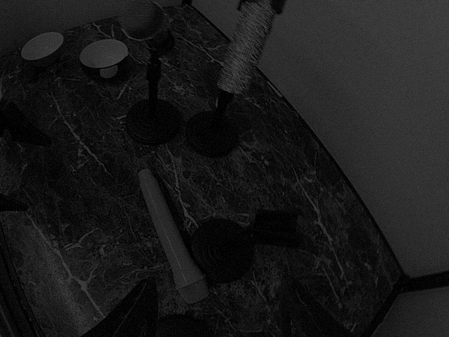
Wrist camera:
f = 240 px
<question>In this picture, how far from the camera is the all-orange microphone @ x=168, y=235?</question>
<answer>Around 35.8 centimeters</answer>
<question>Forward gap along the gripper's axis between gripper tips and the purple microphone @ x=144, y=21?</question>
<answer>Around 18.2 centimeters</answer>
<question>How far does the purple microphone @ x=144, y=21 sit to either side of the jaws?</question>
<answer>Left 7.4 centimeters</answer>
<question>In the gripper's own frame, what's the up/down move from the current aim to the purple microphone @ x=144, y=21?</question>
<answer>Up 13.3 centimeters</answer>
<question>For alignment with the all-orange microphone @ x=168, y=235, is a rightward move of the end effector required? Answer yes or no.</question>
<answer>No</answer>
